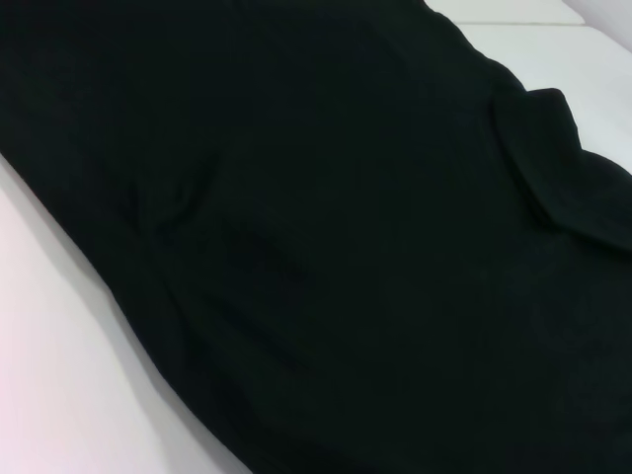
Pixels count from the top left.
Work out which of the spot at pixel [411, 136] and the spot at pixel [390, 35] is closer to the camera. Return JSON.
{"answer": "spot at pixel [411, 136]"}

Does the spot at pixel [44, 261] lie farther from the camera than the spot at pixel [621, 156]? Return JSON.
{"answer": false}

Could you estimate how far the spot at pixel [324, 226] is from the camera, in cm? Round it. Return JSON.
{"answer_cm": 33}

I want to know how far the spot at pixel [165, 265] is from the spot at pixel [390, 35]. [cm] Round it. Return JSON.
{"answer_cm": 36}

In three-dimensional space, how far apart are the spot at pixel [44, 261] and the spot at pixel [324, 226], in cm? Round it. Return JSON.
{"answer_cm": 14}

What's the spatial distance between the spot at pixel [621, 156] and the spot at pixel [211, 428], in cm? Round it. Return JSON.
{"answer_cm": 49}

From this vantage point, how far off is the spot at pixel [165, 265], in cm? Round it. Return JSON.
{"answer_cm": 27}

